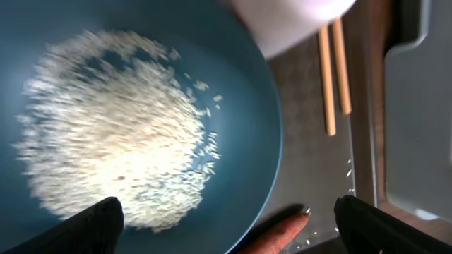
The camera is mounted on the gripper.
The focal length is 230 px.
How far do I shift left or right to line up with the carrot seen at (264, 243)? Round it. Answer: right: 3 cm
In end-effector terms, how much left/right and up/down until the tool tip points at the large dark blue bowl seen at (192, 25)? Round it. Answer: left: 2 cm, up: 7 cm
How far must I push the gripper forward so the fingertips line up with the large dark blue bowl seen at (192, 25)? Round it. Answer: 9 cm
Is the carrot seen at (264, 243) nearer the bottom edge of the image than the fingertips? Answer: yes
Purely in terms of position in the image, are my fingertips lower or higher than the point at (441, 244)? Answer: higher
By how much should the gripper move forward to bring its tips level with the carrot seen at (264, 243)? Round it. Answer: 7 cm
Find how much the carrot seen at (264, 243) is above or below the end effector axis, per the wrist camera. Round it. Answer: down: 11 cm
